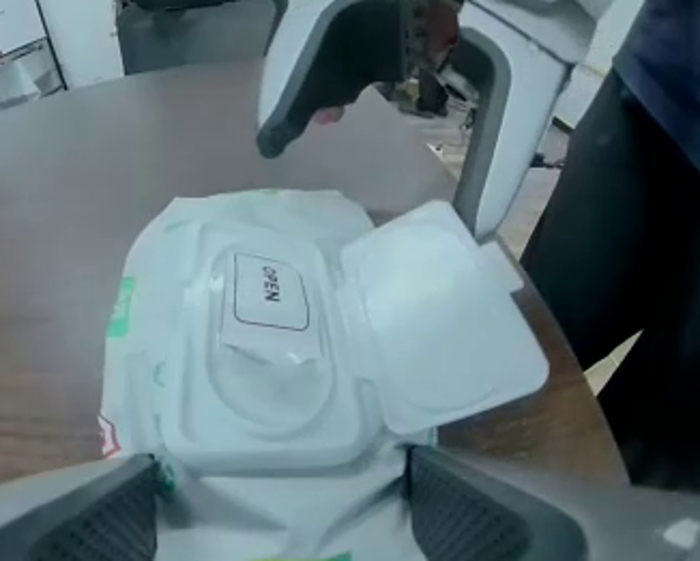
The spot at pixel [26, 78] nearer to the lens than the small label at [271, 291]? No
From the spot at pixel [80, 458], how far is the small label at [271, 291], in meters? They're about 0.116 meters apart.
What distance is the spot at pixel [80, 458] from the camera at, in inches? That's 3.9 inches.
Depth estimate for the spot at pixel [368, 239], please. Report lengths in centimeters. Roughly 15.7 centimeters.
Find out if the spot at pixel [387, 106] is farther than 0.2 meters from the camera Yes
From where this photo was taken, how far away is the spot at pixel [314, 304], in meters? That's 0.124 meters.
